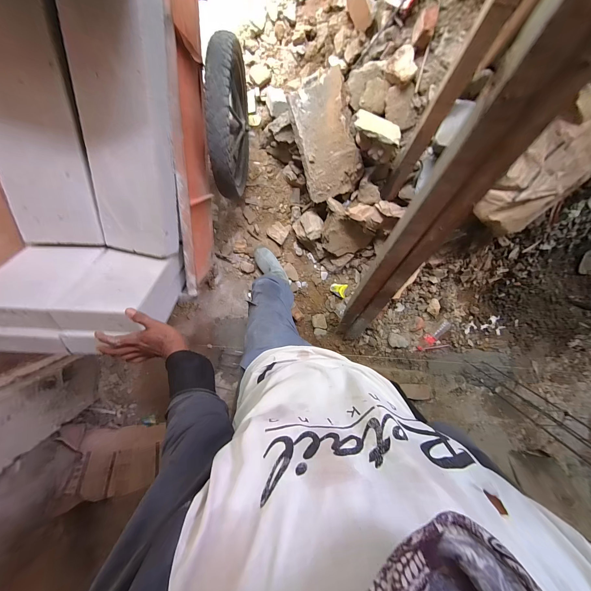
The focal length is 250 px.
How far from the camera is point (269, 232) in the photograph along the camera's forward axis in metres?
1.308

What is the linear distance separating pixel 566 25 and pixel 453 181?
269 mm

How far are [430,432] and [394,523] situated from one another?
6.85 inches

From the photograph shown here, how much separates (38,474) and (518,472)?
7.974 feet

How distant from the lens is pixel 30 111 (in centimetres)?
57.9

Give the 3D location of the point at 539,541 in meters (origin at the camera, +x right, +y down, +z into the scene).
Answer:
(0.186, 0.187, 0.190)

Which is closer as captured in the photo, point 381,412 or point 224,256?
point 381,412

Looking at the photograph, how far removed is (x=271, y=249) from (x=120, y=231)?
72.1 centimetres

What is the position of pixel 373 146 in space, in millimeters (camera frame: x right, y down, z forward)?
(284, -541, 904)

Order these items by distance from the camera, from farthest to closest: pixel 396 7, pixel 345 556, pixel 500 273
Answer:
pixel 500 273 → pixel 396 7 → pixel 345 556

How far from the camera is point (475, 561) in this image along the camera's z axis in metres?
0.125

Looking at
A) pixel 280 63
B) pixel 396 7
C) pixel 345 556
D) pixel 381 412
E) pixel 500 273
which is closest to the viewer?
pixel 345 556

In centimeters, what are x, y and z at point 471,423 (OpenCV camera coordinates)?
(105.5, 76.5, 149.3)

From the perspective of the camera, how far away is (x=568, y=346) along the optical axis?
1.438 m

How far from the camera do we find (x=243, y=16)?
1125mm

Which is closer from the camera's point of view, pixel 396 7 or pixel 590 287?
pixel 396 7

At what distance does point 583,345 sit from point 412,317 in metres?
0.987

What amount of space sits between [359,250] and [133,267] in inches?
38.96

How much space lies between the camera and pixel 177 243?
0.772 metres

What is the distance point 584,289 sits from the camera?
132.3 cm

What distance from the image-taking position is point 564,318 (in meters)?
1.387

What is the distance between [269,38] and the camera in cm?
116.2

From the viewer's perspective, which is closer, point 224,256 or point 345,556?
point 345,556
